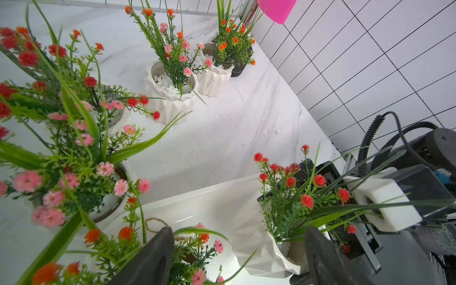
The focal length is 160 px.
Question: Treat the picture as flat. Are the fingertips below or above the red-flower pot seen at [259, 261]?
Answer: above

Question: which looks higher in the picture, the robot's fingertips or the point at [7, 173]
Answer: the point at [7, 173]

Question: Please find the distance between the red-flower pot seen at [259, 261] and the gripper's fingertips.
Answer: about 0.121 m

